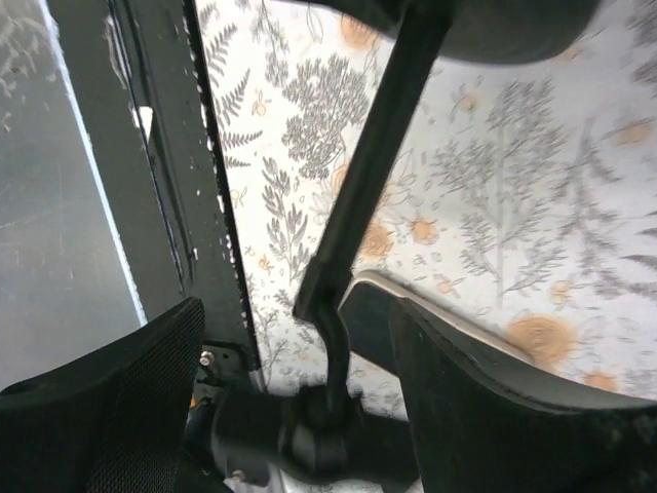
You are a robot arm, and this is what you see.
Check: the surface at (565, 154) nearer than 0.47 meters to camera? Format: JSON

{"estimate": true}

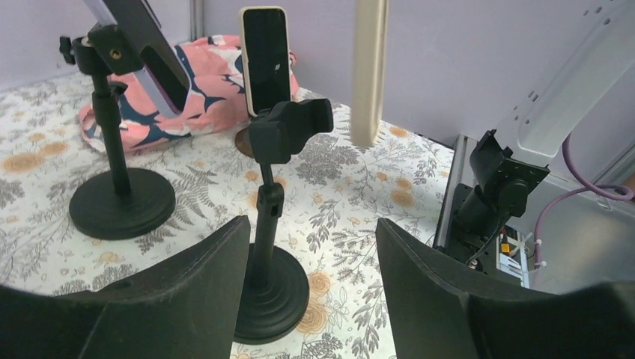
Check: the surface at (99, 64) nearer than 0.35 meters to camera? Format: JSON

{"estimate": true}

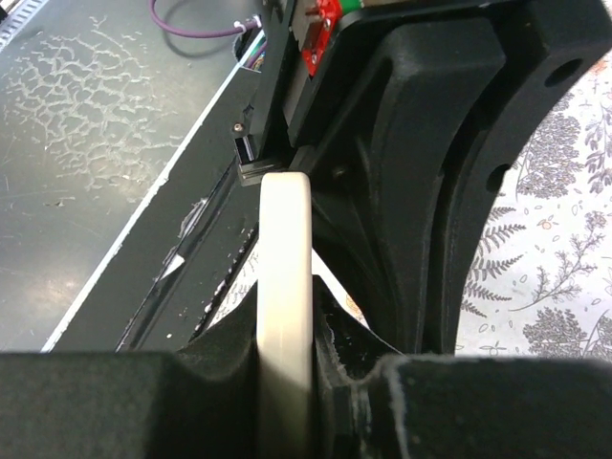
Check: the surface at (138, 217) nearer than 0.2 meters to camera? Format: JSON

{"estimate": false}

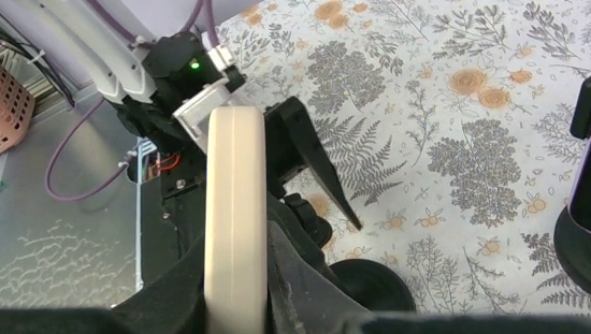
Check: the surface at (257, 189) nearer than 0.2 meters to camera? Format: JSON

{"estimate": true}

